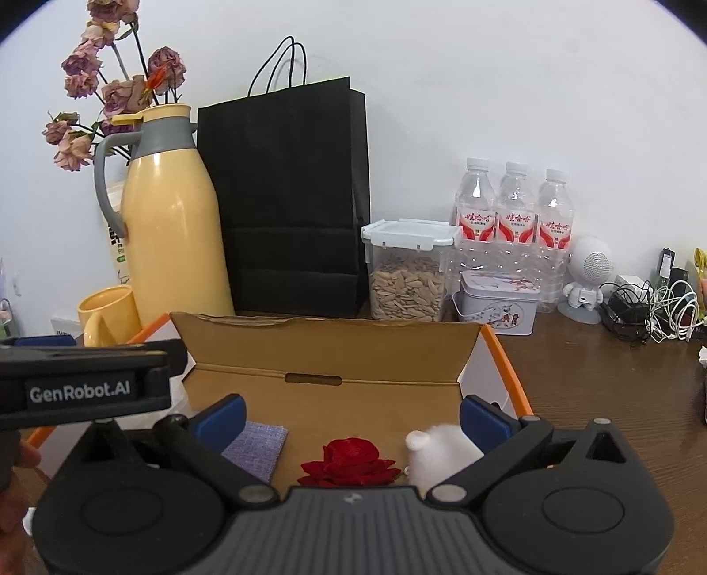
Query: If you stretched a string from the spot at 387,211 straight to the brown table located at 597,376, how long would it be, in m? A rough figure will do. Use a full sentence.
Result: In the real scene, the spot at 387,211 and the brown table located at 597,376 are separated by 0.39m, point to point.
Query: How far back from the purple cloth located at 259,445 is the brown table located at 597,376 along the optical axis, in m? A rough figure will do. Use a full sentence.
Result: How much farther the brown table located at 597,376 is than the purple cloth located at 259,445 from the camera: 0.07m.
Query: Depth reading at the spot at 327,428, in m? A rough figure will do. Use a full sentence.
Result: Measured from the camera, the spot at 327,428 is 0.27m away.
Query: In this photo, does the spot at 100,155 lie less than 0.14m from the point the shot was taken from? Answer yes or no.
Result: no
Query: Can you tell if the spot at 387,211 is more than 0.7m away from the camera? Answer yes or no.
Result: no
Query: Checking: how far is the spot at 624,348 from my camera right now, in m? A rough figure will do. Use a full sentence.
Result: The camera depth at the spot at 624,348 is 0.36m.
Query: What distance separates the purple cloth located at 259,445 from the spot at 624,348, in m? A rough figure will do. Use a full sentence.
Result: The purple cloth located at 259,445 and the spot at 624,348 are 0.49m apart.
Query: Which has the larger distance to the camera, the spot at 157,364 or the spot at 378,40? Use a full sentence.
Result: Between the spot at 157,364 and the spot at 378,40, the greater distance from the camera belongs to the spot at 378,40.
